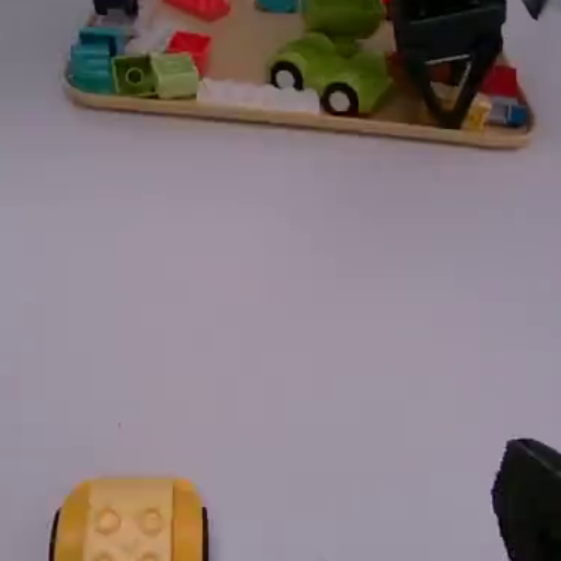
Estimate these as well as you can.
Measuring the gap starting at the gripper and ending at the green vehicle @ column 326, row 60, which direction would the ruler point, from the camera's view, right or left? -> right
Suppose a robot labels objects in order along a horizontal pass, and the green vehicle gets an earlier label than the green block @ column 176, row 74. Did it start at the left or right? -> right
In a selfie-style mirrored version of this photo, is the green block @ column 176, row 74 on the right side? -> yes
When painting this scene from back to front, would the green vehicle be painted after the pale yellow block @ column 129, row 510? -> no
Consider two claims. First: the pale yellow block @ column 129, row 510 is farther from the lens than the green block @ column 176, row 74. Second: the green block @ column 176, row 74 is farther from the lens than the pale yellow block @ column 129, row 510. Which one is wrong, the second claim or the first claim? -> the first claim
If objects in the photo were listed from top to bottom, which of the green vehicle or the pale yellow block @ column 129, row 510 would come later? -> the pale yellow block
